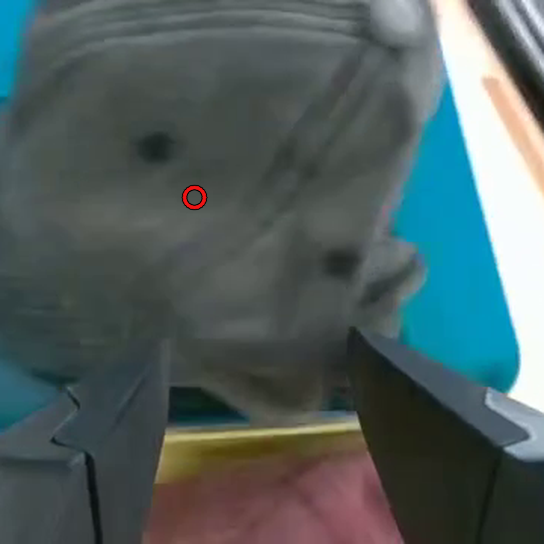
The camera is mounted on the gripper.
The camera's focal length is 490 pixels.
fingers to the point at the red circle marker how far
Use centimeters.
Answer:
4.0cm
